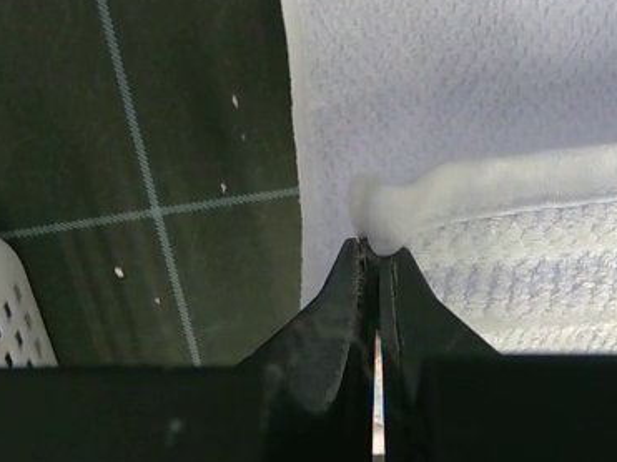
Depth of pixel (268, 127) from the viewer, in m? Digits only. 0.225
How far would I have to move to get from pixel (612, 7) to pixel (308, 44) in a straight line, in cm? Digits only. 9.7
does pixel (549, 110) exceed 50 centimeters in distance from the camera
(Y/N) N
